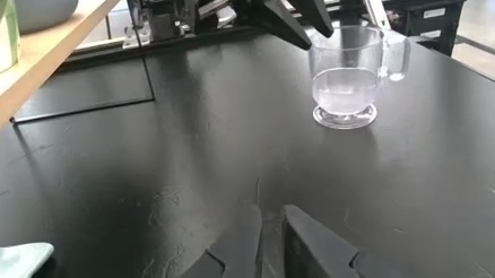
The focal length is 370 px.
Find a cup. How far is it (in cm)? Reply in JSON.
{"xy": [356, 57], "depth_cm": 33.1}
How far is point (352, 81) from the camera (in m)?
0.346
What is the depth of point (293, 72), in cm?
50.3
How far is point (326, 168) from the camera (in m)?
0.319
